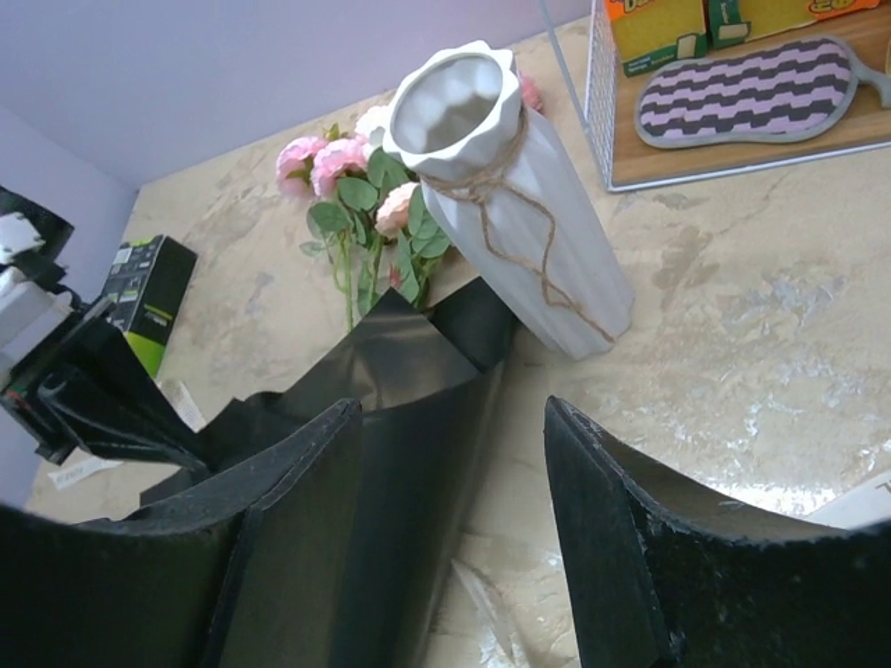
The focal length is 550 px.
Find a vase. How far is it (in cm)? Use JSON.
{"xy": [503, 187], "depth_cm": 25.7}
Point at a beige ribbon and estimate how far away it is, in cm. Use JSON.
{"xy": [475, 188], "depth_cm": 25.7}
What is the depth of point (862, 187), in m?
0.378
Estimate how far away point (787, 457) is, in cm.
34.0
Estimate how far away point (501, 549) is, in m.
0.401
